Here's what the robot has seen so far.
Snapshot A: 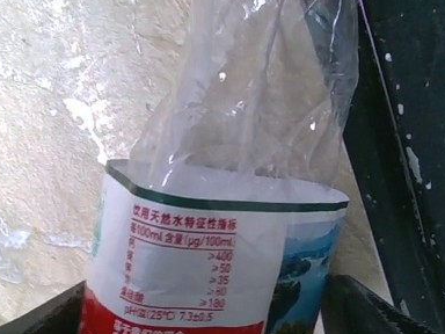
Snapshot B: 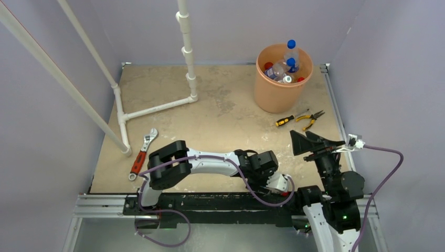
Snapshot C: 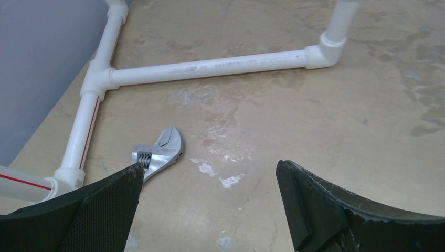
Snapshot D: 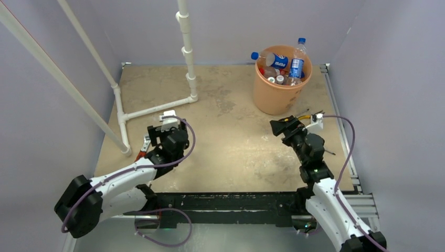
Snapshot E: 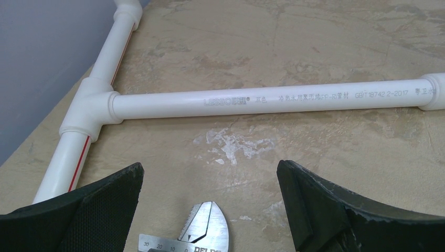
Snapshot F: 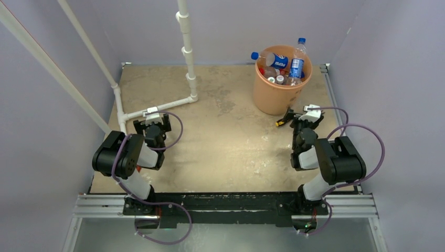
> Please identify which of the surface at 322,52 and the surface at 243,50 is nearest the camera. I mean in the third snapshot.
Between the surface at 322,52 and the surface at 243,50, the one closer to the camera is the surface at 322,52.
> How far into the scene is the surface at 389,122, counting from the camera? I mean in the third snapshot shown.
The z-distance from the camera to the surface at 389,122 is 29.0 cm.
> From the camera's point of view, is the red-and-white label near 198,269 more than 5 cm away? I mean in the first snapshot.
Yes.
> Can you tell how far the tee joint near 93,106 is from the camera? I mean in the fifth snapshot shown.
Measured from the camera, the tee joint near 93,106 is 22.4 cm away.
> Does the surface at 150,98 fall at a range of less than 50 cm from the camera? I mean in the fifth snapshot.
Yes.
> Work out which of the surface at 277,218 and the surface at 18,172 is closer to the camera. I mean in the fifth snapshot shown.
Measured from the camera, the closer of the surface at 277,218 and the surface at 18,172 is the surface at 277,218.
